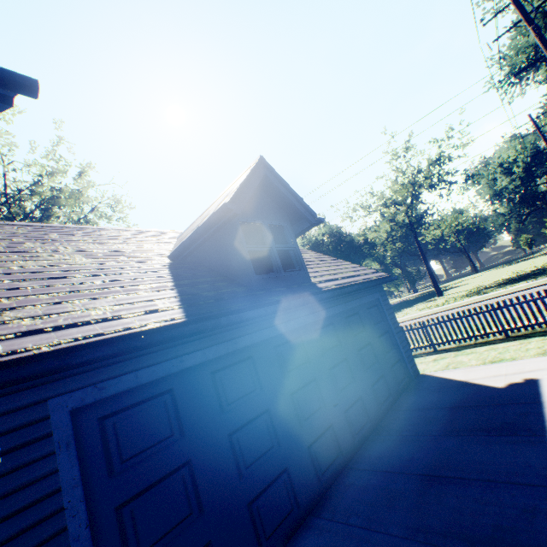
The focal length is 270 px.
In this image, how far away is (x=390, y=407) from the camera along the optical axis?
7.31 m

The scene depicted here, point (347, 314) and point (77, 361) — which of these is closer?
point (77, 361)

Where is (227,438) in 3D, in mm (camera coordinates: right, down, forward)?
(-660, 2388, 3949)

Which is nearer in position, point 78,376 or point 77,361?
point 77,361

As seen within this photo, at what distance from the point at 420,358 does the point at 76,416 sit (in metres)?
11.7

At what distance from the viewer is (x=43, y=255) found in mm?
5379

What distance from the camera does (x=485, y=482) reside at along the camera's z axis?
3.84m

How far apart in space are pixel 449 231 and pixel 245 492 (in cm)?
8111

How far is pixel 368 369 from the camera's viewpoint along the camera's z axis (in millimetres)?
7277

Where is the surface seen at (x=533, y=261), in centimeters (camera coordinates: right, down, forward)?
(4136, -197, 4347)

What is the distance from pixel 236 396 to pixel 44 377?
8.12 ft

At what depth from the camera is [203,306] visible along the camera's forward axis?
4422 mm

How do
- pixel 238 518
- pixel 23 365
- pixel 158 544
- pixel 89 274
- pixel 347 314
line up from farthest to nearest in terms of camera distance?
pixel 347 314, pixel 89 274, pixel 238 518, pixel 158 544, pixel 23 365

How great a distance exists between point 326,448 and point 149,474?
3333 millimetres

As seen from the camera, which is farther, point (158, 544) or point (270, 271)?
point (270, 271)

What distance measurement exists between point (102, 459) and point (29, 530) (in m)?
0.67

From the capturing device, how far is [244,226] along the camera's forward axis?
21.3ft

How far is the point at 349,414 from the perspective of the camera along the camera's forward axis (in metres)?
6.02

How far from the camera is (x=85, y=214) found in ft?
77.9

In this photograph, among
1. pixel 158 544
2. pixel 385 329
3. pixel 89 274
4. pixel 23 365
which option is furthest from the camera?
pixel 385 329

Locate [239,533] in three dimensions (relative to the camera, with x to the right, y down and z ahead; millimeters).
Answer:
(-442, 3410, 3584)

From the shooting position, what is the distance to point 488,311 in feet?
33.8

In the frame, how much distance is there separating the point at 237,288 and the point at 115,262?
2.63 meters
